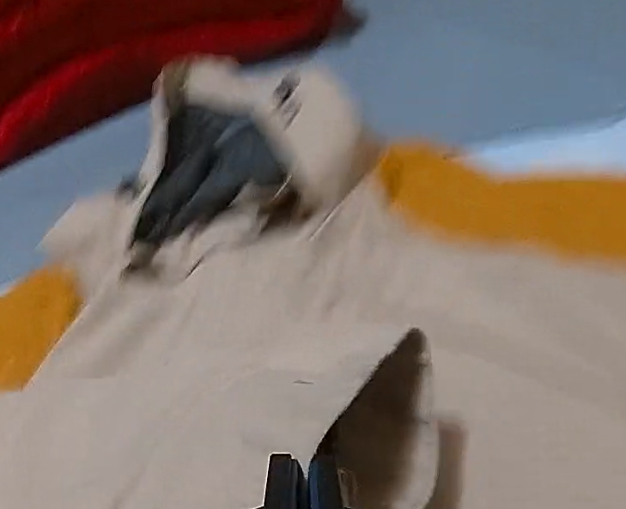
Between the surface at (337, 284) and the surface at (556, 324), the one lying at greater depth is the surface at (337, 284).
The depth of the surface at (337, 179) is 12.4 in.
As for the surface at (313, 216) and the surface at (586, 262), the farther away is the surface at (313, 216).
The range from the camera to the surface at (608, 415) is 8.2 in.
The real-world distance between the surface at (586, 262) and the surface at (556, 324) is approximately 1.8 in.
